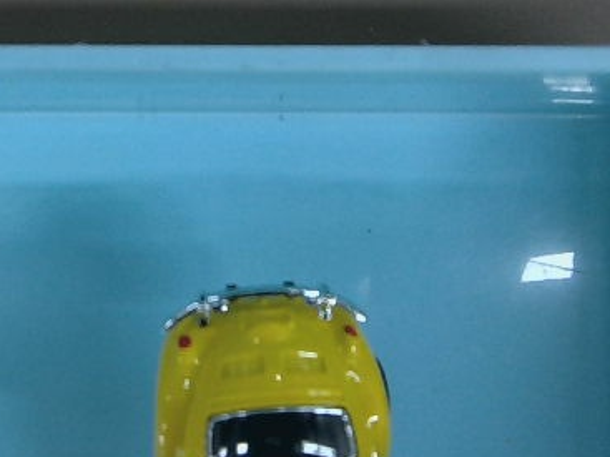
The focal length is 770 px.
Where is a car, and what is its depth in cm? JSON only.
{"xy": [271, 401], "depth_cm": 14.2}
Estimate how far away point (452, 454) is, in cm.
23.7
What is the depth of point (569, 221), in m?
0.24
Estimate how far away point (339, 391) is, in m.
0.14
